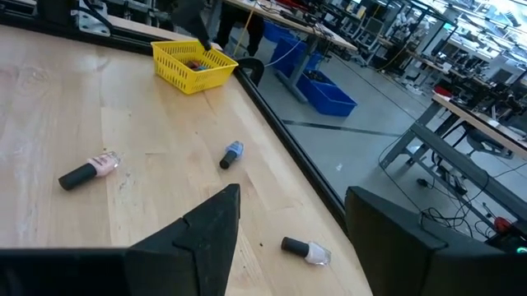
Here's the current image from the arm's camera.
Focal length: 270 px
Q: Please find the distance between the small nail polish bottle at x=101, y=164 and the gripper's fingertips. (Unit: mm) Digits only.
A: 261
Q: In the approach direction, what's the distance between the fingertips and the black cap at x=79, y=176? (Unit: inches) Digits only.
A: 5.8
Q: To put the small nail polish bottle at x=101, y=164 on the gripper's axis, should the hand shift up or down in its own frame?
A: down
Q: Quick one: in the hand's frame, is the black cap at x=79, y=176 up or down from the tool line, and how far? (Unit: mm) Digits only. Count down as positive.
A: 66
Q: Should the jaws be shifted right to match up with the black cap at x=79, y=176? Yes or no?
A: no
